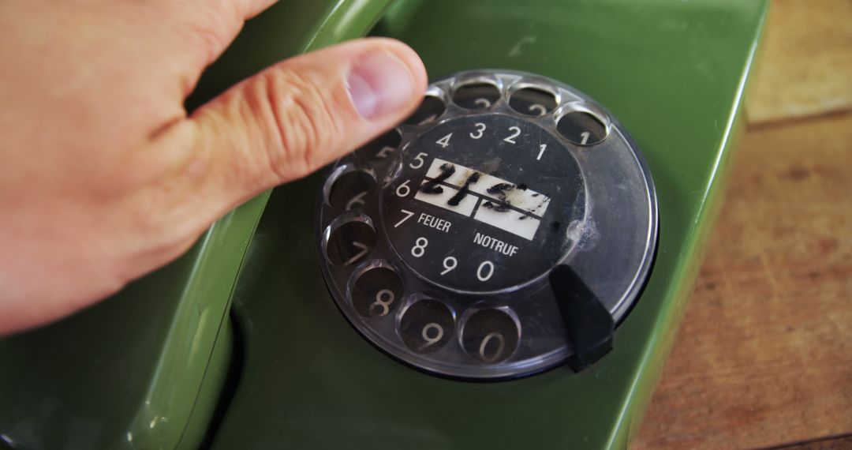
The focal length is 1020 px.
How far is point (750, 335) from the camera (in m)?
0.26
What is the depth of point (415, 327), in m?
0.23
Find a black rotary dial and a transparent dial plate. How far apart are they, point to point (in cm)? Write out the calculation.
Black rotary dial: pixel (483, 203), depth ≈ 22.5 cm
Transparent dial plate: pixel (486, 224), depth ≈ 22.3 cm
Difference across the image ≈ 0.5 cm
Depth difference = 22.5 − 22.3 = 0.2 cm
Total distance = √(difference across the image² + depth difference²) = √(0.5² + 0.2²) = 0.5 cm
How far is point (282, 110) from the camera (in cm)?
19.9
